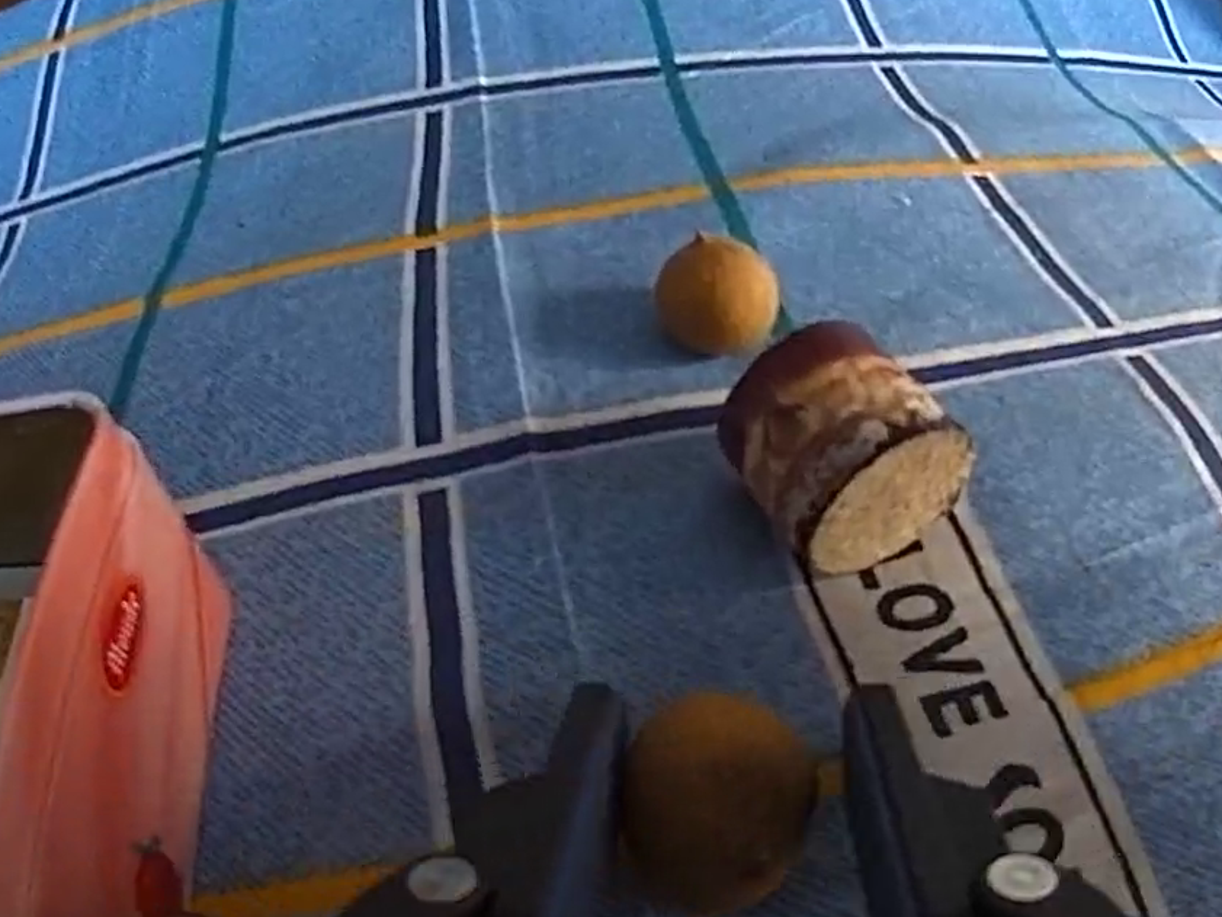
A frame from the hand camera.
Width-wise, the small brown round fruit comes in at 2.5 cm.
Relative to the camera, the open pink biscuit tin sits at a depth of 9.3 cm.
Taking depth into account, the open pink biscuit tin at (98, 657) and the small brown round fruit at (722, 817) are 8.4 cm apart.
